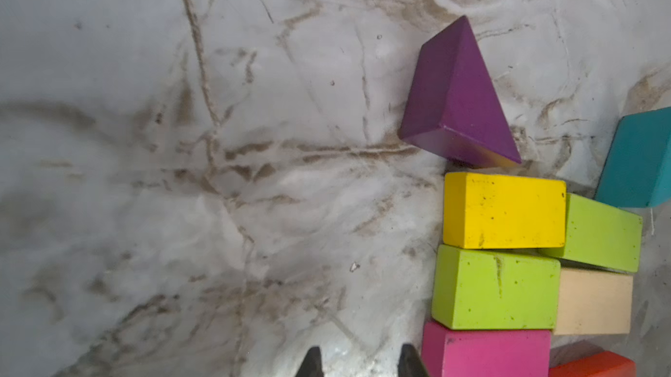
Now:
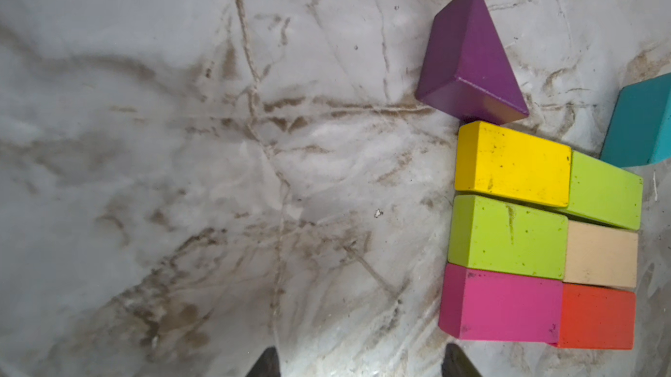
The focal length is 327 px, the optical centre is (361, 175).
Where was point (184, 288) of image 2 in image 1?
[128, 364]
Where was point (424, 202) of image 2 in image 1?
[406, 251]
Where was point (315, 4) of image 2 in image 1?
[286, 35]
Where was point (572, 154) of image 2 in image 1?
[568, 194]
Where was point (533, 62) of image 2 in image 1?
[528, 92]
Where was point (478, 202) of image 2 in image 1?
[463, 256]
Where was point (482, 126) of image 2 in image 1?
[470, 178]
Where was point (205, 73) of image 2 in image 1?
[155, 118]
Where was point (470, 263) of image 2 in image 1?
[455, 323]
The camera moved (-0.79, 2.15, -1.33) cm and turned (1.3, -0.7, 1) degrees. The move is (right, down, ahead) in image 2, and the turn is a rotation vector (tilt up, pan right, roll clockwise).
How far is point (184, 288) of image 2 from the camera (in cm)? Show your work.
Same point in image 1: (128, 364)
Lens distortion: small, but non-square pixels can throw off triangulation
Estimated depth ≈ 11.4 cm
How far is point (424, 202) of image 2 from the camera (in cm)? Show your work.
Same point in image 1: (406, 251)
Lens distortion: small
With the camera's turn undone = (406, 251) rotated by (-1.3, 0.7, -1) degrees = (412, 258)
Disparity in y = 258 - 202 = 56 px
Pixels from centre = 258 - 175 = 83 px
Depth = (focal length * move down - pixels from centre * move ahead) / disparity = (327 * 2.15 - 83 * (-1.33)) / 56 = (703.05 - (-110.39)) / 56 = 813.44 / 56 = 14.5 cm
